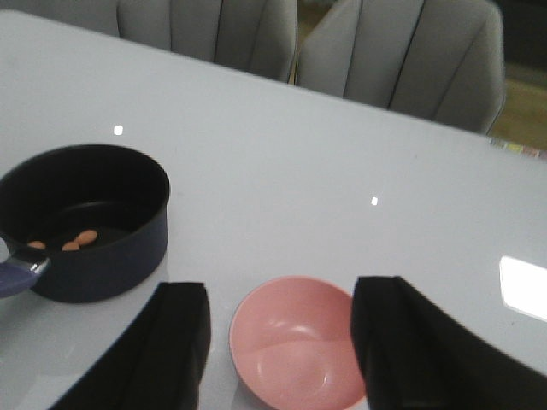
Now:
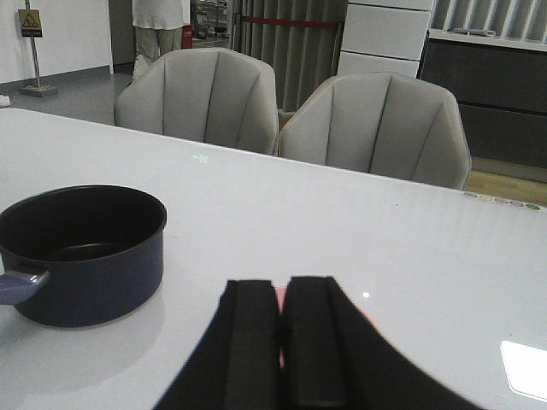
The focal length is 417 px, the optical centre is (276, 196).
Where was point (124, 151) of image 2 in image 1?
[127, 74]
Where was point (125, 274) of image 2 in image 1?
[127, 257]
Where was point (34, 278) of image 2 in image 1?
[35, 268]
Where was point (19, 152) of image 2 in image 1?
[16, 74]
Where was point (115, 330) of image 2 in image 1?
[122, 304]
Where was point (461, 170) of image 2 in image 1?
[492, 108]
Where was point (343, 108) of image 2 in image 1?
[371, 21]
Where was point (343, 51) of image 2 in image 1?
out of view
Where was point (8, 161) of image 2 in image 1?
[5, 86]
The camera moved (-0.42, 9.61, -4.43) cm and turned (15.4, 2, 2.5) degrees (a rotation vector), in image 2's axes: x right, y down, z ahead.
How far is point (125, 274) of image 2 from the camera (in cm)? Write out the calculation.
Match in image 1: (127, 257)
Lens distortion: small
Corrected for the turn = (127, 257) rotated by (-15.4, -2, -2.5) degrees = (103, 389)
Shift in y = 389 − 274 = 115 px
Pixels from centre = 389 − 196 = 193 px
Depth = (focal length × move down − pixels from centre × move ahead) ÷ shift = (417 × 9.61 − 193 × (-4.43)) ÷ 115 = (4007.37 − (-854.99)) ÷ 115 = 4862.36 ÷ 115 = 42.3 cm
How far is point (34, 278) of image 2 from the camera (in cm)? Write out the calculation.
Match in image 1: (35, 268)
Lens distortion: small
Corrected for the turn = (35, 268) rotated by (-15.4, -2, -2.5) degrees = (-3, 408)
Shift in y = 408 − 278 = 130 px
Pixels from centre = 408 − 196 = 212 px
Depth = (focal length × move down − pixels from centre × move ahead) ÷ shift = (417 × 9.61 − 212 × (-4.43)) ÷ 130 = (4007.37 − (-939.16)) ÷ 130 = 4946.53 ÷ 130 = 38.1 cm
